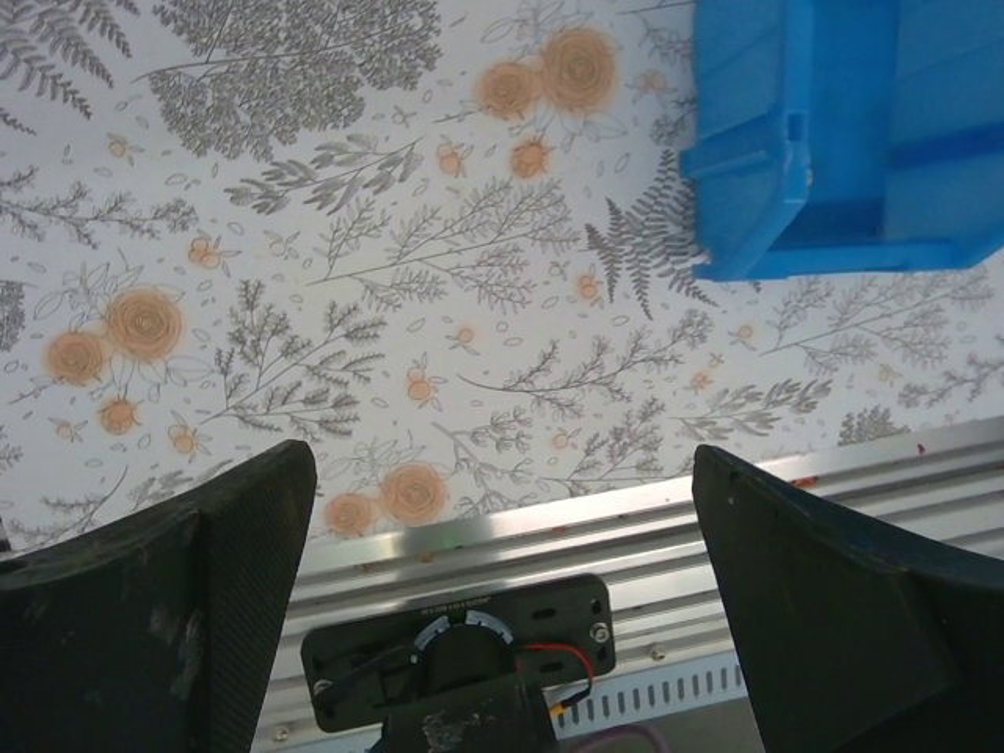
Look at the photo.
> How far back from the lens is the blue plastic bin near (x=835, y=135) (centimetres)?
Looks like 37.1cm.
